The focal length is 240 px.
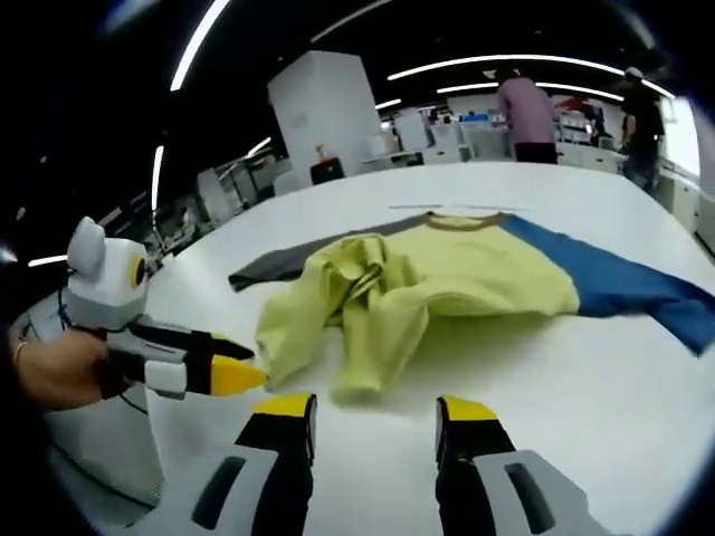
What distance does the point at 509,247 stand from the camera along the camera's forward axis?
24.0cm

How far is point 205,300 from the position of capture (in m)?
0.38

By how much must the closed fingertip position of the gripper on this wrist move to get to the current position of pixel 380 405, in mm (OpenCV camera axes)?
(-5, 21, 12)

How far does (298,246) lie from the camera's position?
444 mm

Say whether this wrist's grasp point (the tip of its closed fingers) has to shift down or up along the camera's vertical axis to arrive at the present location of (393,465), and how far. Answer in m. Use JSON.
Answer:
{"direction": "down", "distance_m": 0.042}

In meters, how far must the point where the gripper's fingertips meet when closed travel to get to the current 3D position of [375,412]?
0.03

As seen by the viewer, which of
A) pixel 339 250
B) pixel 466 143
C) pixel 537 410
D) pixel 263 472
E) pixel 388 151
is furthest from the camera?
pixel 388 151

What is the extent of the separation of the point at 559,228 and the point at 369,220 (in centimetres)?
34.5

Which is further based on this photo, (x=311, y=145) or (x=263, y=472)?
(x=311, y=145)

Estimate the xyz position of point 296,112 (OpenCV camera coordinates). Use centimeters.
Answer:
(-98.2, -234.2, 239.2)

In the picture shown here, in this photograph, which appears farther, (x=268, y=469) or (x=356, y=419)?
(x=356, y=419)

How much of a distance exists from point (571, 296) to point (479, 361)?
10.4 cm

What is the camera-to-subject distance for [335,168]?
2.53m

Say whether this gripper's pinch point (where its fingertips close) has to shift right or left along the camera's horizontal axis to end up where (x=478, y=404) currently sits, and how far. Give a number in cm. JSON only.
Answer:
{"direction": "right", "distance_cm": 3.6}

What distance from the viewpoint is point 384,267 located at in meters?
0.21

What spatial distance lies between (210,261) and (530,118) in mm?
2074

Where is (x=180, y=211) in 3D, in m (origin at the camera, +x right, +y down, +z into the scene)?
(-4.043, -1.637, 3.638)

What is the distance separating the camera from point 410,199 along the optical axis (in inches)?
20.12

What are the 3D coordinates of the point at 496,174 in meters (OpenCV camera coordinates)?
(0.375, -0.339, 0.576)

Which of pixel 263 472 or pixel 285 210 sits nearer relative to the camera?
pixel 263 472

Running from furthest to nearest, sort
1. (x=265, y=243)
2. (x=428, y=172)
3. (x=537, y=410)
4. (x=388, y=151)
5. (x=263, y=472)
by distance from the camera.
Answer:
1. (x=388, y=151)
2. (x=428, y=172)
3. (x=265, y=243)
4. (x=537, y=410)
5. (x=263, y=472)

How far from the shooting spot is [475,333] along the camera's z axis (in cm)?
16.6

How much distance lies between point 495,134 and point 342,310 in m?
2.31

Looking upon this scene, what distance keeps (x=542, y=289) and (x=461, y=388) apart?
0.11 meters

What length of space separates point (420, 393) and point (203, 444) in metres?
0.18

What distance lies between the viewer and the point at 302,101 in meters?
2.25

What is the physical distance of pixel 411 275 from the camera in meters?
0.21
